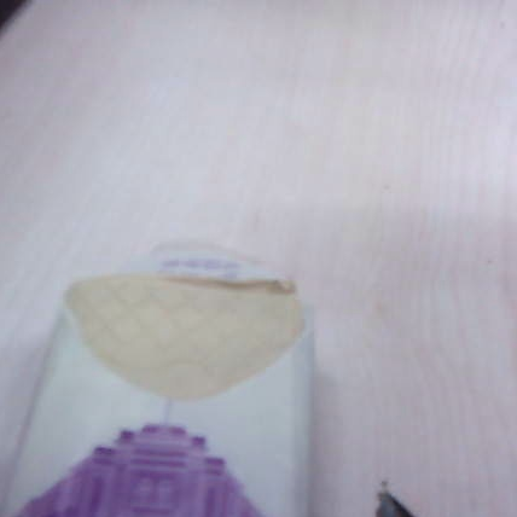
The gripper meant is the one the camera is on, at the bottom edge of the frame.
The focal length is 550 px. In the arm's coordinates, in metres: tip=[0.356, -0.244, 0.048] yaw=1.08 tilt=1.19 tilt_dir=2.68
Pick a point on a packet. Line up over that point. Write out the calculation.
Packet: pixel (164, 458)
Spot straight below the gripper: (164, 511)
Gap right in the picture ≈ 0.001 m
Gap up in the picture ≈ 0.005 m
Picture right, in the arm's axes = (cos(yaw), sin(yaw)) = (cos(1.08), sin(1.08)) = (0.471, 0.882)
Picture up, in the arm's axes = (-sin(yaw), cos(yaw)) = (-0.882, 0.471)
Move = gap right × picture right + gap up × picture up = 0.001 × (0.471, 0.882) + 0.005 × (-0.882, 0.471) = (-0.004, 0.003) m
Goal = tip + move = (0.356, -0.244) + (-0.004, 0.003) = (0.352, -0.241) m
Length of the move = √((-0.004)² + 0.003²) = 0.005 m
Lined up already (within 0.02 m)? 0.005 < 0.02, so yes
